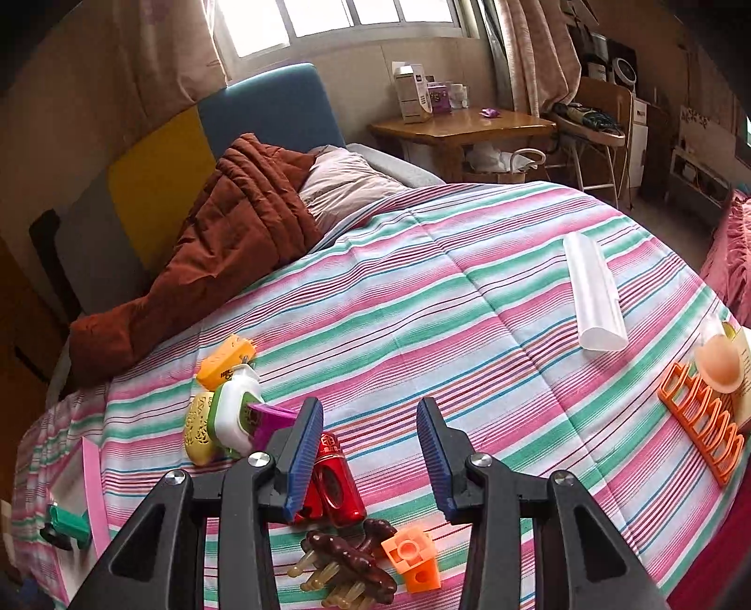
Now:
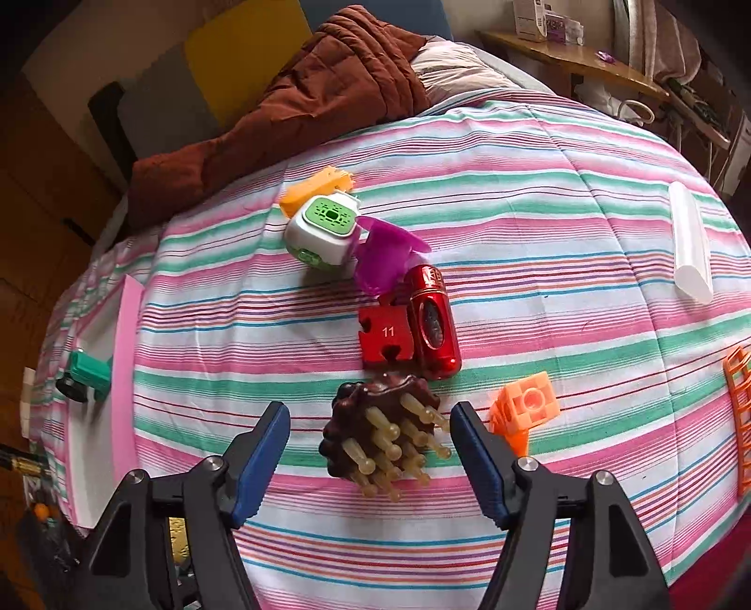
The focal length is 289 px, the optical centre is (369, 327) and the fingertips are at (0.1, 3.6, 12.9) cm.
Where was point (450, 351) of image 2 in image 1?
[352, 505]
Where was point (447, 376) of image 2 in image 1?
[355, 524]
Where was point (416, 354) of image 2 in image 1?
[325, 512]
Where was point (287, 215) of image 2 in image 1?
[205, 388]
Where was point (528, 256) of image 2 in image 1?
[418, 391]
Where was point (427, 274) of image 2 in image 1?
[321, 443]
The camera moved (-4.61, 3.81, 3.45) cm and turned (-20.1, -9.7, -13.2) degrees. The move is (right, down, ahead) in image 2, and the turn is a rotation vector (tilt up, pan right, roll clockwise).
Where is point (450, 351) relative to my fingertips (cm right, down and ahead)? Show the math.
Match in image 1: (352, 505)
Lens distortion: too large to triangulate
Estimated depth ≈ 15.4 cm
Right of the camera ≈ 4.5 cm
Down from the camera ≈ 1.3 cm
From the fingertips = (right, down, depth) − fingertips = (4.5, 1.3, 15.4) − (0.1, 3.6, 12.9) = (4.4, -2.3, 2.5) cm
Between the fingers? no
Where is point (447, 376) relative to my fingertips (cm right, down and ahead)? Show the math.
Match in image 1: (355, 524)
Lens distortion: too large to triangulate
Estimated depth ≈ 15.9 cm
Right of the camera ≈ 4.4 cm
Down from the camera ≈ 2.8 cm
From the fingertips = (right, down, depth) − fingertips = (4.4, 2.8, 15.9) − (0.1, 3.6, 12.9) = (4.3, -0.8, 3.0) cm
Between the fingers? no
